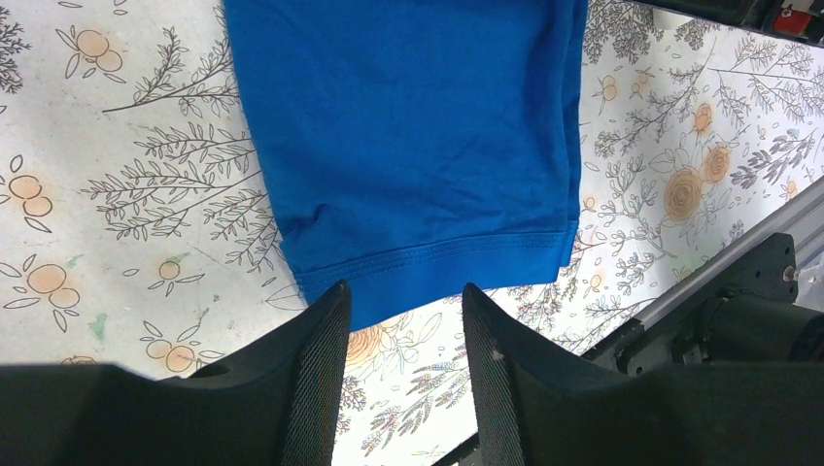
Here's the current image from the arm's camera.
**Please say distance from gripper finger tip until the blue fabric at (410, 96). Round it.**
10 centimeters

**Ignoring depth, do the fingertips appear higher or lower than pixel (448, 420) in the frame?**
higher

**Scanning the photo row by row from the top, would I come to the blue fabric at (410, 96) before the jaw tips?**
yes

